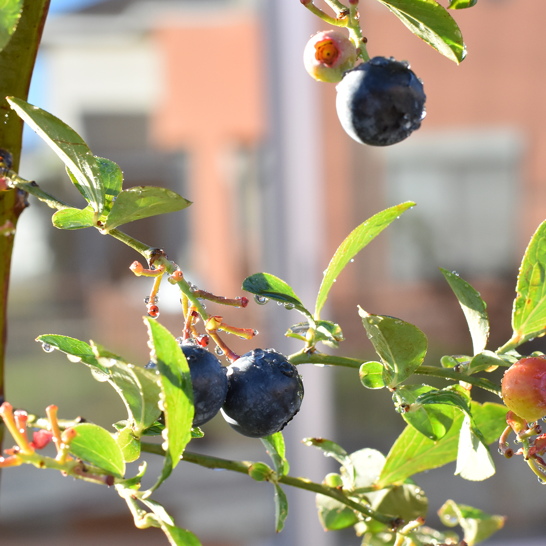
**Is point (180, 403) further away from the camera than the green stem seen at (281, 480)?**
no

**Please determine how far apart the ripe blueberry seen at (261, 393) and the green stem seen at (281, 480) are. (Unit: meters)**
about 0.022 m

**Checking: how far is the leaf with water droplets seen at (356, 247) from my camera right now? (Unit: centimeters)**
about 22.5 cm

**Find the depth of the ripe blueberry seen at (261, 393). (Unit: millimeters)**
about 214 mm

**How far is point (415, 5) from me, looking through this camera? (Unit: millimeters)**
about 215 mm

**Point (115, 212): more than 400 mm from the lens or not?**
no

